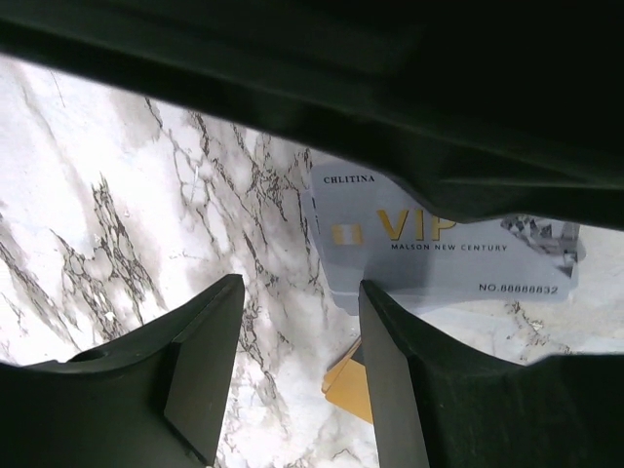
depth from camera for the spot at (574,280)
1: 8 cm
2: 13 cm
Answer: 2: 13 cm
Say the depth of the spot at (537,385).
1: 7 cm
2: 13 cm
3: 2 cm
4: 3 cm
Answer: 4: 3 cm
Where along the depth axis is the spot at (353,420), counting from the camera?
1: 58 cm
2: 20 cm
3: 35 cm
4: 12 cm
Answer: 2: 20 cm
